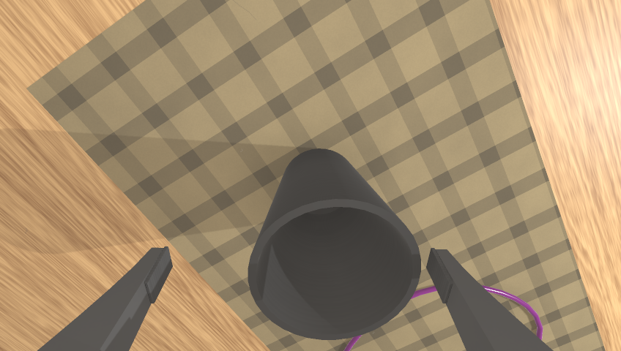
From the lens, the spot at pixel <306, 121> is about 18.7cm away.
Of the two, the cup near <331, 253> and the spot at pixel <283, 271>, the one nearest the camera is the spot at pixel <283, 271>.
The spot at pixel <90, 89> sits 17.5cm from the camera.
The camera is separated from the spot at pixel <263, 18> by 16.6cm.
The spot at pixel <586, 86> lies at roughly 18.7cm from the camera.
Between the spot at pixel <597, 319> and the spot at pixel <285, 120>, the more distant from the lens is the spot at pixel <597, 319>.
